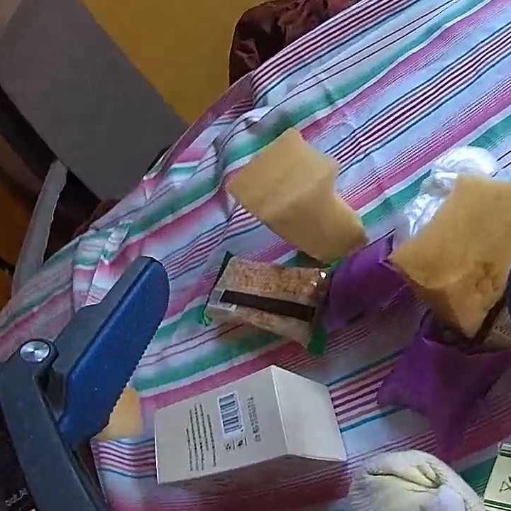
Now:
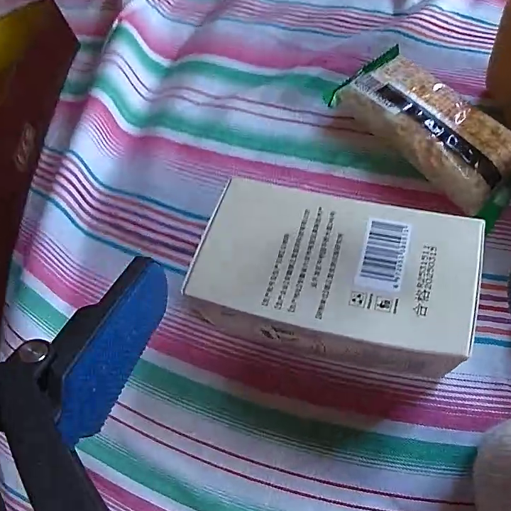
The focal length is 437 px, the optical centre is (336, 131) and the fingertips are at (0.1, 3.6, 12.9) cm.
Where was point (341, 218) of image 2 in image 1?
[205, 405]
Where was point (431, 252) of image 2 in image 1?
[251, 401]
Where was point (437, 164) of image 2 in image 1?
[270, 327]
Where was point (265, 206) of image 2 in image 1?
[173, 418]
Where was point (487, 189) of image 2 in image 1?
[307, 323]
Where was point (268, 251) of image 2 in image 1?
[183, 442]
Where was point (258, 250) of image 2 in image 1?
[178, 444]
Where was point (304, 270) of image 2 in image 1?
[200, 443]
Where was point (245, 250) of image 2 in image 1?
[174, 447]
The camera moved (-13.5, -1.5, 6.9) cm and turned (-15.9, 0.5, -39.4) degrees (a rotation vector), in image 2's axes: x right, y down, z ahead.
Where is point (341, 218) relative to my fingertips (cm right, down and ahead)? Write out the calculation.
In image 1: (205, 405)
Lens distortion: too large to triangulate
Depth ≈ 15.2 cm
Right of the camera = (x - centre x) × depth / focal length = (341 - 336) × 15.2 / 437 = 0.2 cm
Down from the camera = (y - centre y) × depth / focal length = (218 - 131) × 15.2 / 437 = 3.0 cm
Offset = (right, down, depth) - fingertips = (0.2, 3.0, 15.2) - (0.1, 3.6, 12.9) = (0.1, -0.6, 2.3) cm
Between the fingers? no
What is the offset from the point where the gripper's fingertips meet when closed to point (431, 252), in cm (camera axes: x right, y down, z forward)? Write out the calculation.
In image 1: (251, 401)
Lens distortion: too large to triangulate
Depth ≈ 14.1 cm
Right of the camera ≈ 3.2 cm
Down from the camera ≈ 4.1 cm
Offset = (right, down, depth) - fingertips = (3.2, 4.1, 14.1) - (0.1, 3.6, 12.9) = (3.1, 0.5, 1.2) cm
Between the fingers? maybe
